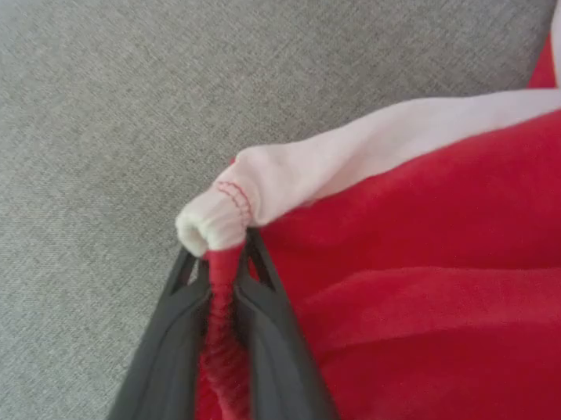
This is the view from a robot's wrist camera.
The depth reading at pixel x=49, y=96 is 17.3 cm.
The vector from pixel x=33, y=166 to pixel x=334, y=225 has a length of 14.4 cm.
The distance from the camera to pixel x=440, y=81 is 14.8 cm.
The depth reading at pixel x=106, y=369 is 15.6 cm.
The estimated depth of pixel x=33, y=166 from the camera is 17.0 cm.
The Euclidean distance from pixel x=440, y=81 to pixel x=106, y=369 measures 17.4 cm.
